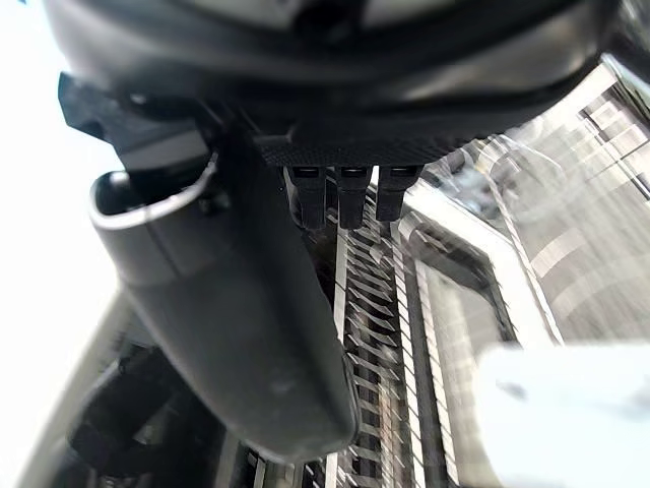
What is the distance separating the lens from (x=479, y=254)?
617 millimetres

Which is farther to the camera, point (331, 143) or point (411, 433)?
point (411, 433)

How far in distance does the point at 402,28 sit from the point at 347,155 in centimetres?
3.6

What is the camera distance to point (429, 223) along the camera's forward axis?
1.900 feet

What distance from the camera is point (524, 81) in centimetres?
4.9

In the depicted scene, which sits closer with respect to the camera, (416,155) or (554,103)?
(554,103)

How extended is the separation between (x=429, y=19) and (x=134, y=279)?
0.058m

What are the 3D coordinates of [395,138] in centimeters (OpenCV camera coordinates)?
(1.3, -2.2, 6.2)

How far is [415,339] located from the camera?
15.92 inches

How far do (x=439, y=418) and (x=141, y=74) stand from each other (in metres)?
0.409

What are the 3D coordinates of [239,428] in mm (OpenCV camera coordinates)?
(-21, 43, 74)

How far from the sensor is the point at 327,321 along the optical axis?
77mm

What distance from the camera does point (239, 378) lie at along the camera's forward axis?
65 mm

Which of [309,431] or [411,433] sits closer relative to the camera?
[309,431]

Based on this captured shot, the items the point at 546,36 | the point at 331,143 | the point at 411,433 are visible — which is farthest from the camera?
the point at 411,433

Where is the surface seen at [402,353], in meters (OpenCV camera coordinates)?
(0.091, 0.127, 0.379)

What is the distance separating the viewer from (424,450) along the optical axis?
32.3cm

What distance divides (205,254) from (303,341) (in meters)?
0.029

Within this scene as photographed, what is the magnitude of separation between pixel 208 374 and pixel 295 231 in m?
0.034

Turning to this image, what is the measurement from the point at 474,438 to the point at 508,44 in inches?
17.11

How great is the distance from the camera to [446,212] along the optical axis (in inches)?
24.98

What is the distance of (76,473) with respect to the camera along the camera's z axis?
7.25 inches

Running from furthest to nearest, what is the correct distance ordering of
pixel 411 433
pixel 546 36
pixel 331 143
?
pixel 411 433
pixel 331 143
pixel 546 36
